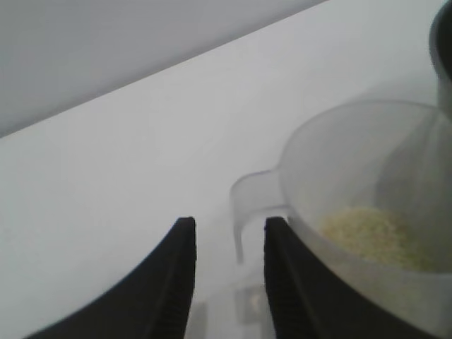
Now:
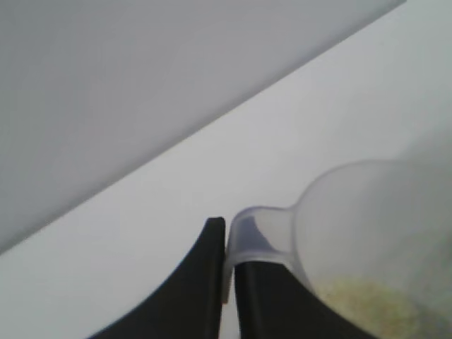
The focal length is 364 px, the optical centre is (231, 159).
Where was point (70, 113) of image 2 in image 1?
[74, 22]
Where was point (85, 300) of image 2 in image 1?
[77, 182]
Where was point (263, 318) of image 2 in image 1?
on the gripper
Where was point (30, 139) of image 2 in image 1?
[34, 40]
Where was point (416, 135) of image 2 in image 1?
[379, 84]
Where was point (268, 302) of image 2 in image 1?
on the gripper
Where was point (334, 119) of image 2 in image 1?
[314, 63]
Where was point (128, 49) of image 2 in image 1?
out of view
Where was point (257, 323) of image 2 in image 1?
on the gripper
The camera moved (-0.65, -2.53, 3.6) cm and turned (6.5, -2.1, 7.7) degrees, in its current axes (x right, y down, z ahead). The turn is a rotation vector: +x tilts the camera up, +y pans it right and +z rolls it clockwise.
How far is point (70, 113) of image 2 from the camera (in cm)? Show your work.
Same point in image 1: (74, 22)
Lens distortion: small
Without the rotation = (74, 22) rotated by (-6.5, 2.1, -7.7) degrees = (81, 89)
Shift in y = 89 - 113 = -24 px
Pixels from centre = 89 - 159 = -70 px
Depth = (focal length * move down - pixels from centre * move ahead) / shift = (364 * (-2.53) - (-70) * 3.6) / (-24) = (-920.92 - (-252)) / (-24) = -668.92 / (-24) = 27.9 cm
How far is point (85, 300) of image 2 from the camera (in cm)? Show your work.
Same point in image 1: (77, 182)
Lens distortion: small
Without the rotation = (77, 182) rotated by (-6.5, 2.1, -7.7) degrees = (97, 243)
Shift in y = 243 - 300 = -57 px
Pixels from centre = 243 - 159 = 84 px
Depth = (focal length * move down - pixels from centre * move ahead) / shift = (364 * (-2.53) - 84 * 3.6) / (-57) = (-920.92 - 302.4) / (-57) = -1223.32 / (-57) = 21.5 cm
